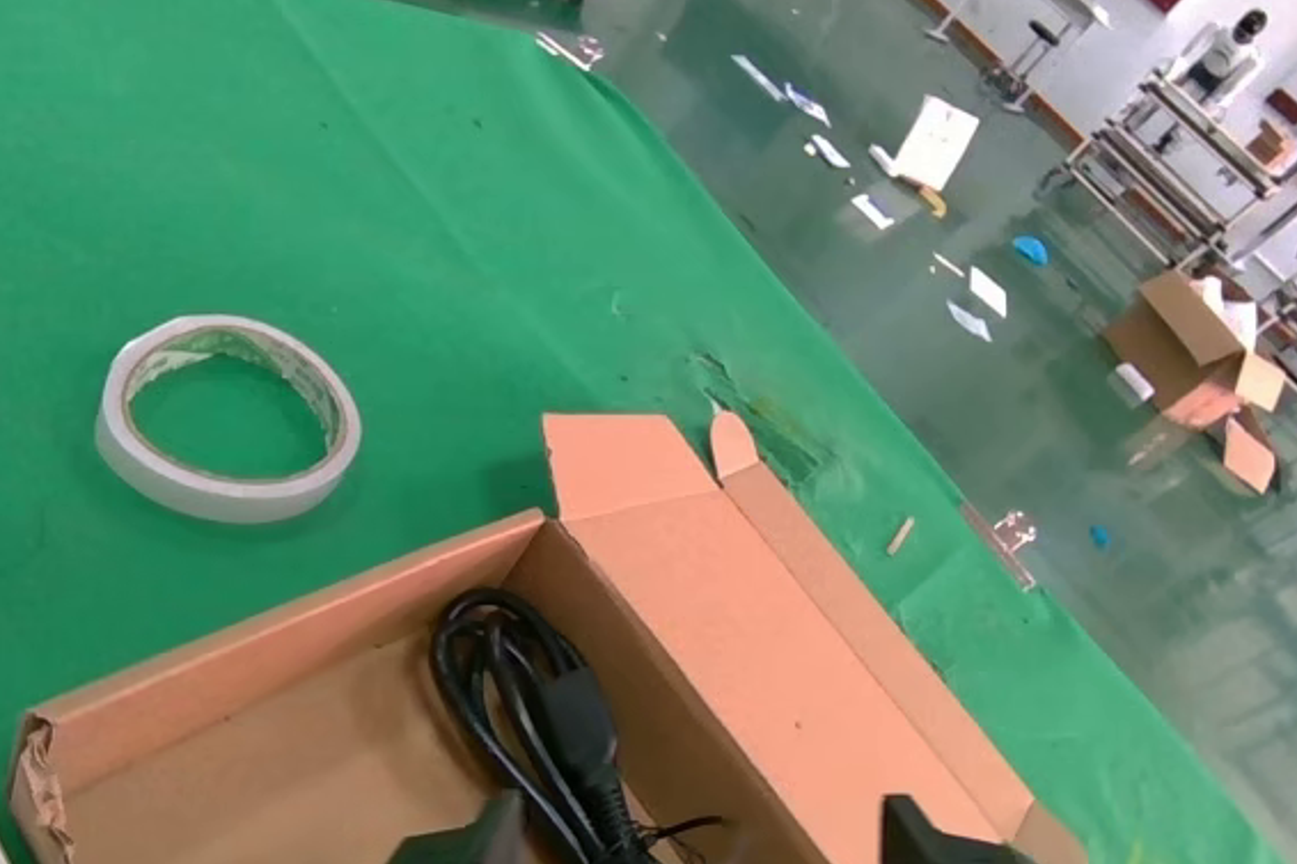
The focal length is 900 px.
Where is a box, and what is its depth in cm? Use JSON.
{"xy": [1195, 365], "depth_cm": 360.9}
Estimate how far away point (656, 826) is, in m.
0.341
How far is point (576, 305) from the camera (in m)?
0.532
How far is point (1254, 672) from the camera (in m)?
2.973
